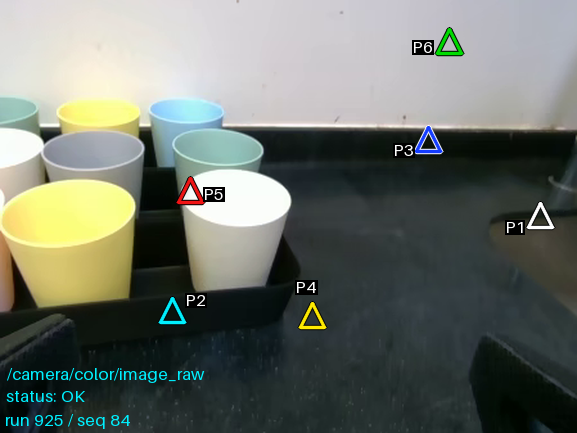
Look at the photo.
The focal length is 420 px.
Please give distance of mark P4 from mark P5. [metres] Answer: 0.134
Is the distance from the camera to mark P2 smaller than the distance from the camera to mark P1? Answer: yep
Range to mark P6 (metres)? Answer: 0.558
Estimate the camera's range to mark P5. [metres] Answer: 0.297
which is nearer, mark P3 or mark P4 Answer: mark P4
